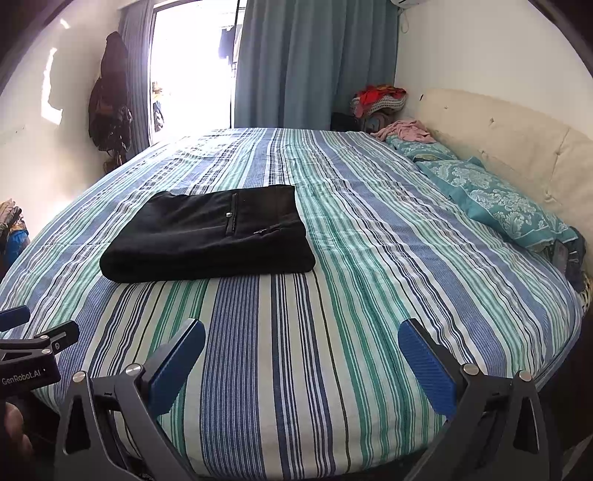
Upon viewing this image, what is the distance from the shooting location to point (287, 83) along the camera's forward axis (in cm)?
186.1

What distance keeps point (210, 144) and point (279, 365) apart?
117.8 centimetres

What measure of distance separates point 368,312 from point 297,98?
2.343 meters

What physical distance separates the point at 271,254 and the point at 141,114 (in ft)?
9.383

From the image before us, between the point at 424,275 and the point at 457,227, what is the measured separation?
29.7 cm

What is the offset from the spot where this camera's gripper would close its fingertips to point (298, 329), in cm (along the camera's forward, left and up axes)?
(11.2, 0.2, -4.5)

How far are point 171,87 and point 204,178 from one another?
9.858 feet

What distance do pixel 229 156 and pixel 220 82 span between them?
2415mm

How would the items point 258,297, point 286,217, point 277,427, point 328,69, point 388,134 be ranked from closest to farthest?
point 277,427 → point 258,297 → point 286,217 → point 388,134 → point 328,69

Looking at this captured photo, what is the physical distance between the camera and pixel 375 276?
12.78 inches

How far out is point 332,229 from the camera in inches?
17.12

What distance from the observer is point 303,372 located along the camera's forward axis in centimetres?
20.1

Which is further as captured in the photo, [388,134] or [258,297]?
[388,134]

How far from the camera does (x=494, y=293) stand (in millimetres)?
299

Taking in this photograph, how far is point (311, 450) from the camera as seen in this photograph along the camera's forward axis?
0.142 m

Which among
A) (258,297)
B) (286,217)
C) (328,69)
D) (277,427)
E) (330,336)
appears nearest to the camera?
(277,427)

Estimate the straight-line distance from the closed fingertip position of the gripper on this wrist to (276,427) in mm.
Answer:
116

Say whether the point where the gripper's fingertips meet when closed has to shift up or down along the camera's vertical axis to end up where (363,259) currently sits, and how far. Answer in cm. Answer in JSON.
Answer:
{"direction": "up", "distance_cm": 2.9}

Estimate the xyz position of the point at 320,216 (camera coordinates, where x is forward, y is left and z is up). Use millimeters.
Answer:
(474, -43, 81)

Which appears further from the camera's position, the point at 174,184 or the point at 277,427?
the point at 174,184

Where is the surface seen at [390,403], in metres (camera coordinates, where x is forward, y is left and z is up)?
(0.172, -0.087, -0.142)

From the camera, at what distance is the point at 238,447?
0.136 m

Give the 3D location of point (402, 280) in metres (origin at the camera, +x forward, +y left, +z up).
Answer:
(0.320, -0.155, -0.039)

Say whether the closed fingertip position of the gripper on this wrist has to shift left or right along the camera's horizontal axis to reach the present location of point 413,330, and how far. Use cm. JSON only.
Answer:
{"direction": "right", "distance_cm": 5.1}

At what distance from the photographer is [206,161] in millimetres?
777

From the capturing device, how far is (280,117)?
212.1cm

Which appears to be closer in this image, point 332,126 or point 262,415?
point 262,415
